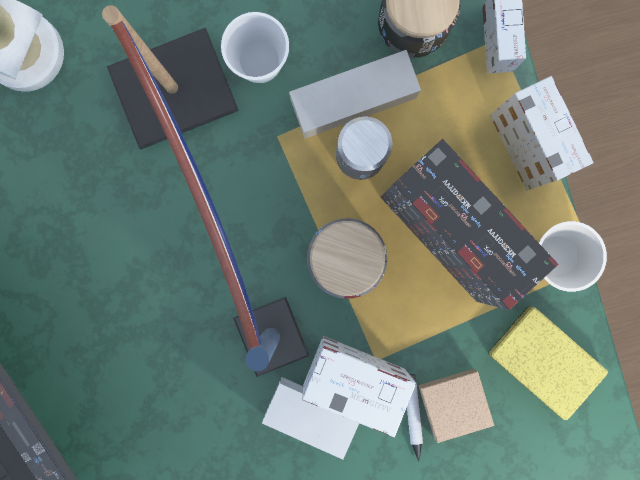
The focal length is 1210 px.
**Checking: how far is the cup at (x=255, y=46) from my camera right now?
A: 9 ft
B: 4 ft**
B

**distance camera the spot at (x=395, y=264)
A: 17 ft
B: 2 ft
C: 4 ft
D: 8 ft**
C

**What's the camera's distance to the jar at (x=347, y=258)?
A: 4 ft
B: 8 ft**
A

